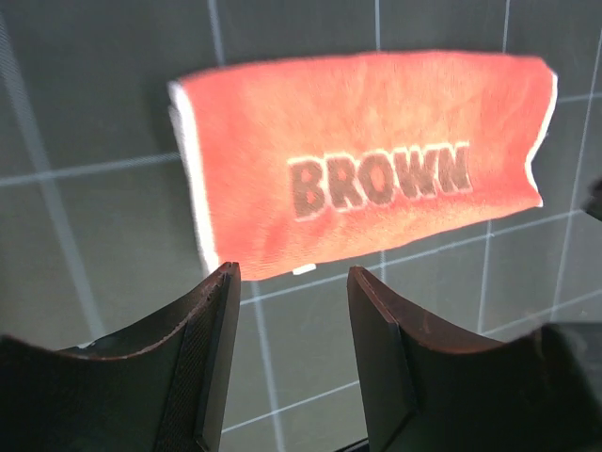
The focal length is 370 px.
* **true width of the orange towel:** 12.7 centimeters
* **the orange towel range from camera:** 23.6 centimeters
